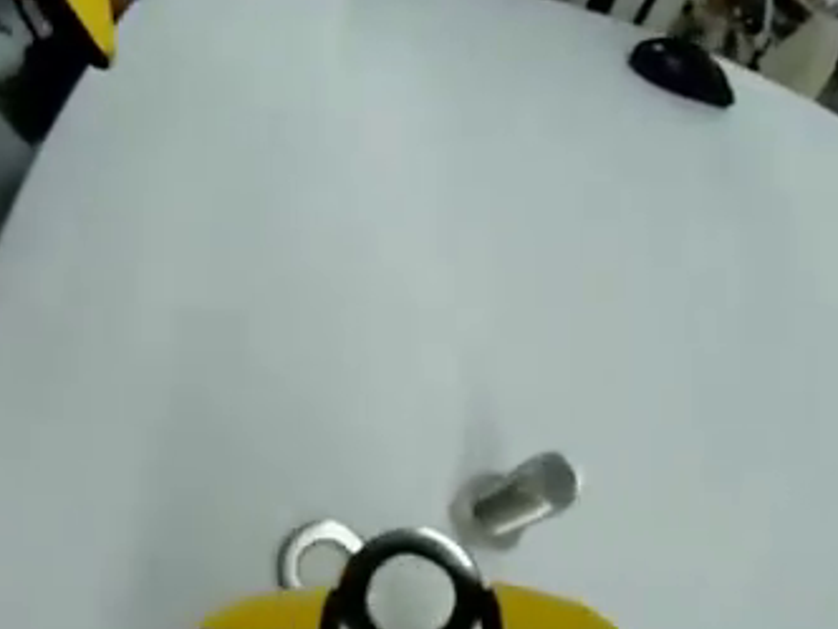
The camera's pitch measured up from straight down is 31 deg.
